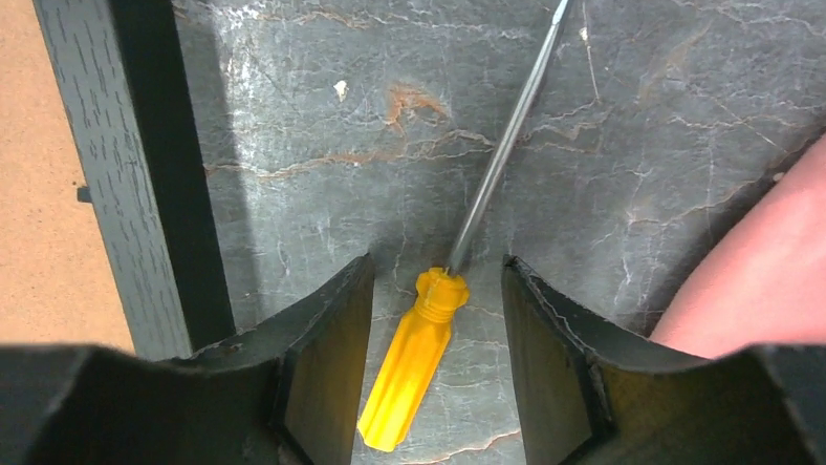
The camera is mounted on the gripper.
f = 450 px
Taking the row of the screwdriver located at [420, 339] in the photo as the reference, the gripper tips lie above it.
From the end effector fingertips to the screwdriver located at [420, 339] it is 25 mm.
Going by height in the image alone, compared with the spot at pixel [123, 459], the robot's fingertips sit higher.
